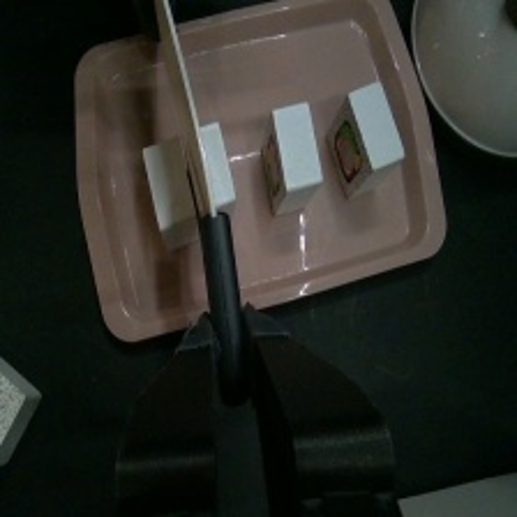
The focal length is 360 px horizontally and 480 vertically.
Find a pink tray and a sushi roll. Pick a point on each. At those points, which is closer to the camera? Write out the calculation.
Pink tray: at (273, 289), depth ≈ 22.6 cm
Sushi roll: at (169, 190), depth ≈ 19.8 cm
Depths: 19.8 < 22.6
Closer to the camera: sushi roll
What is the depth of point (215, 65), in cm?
25.3
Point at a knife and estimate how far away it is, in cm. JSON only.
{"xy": [215, 250], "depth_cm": 12.4}
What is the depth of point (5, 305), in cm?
22.5
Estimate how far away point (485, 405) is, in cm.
22.7
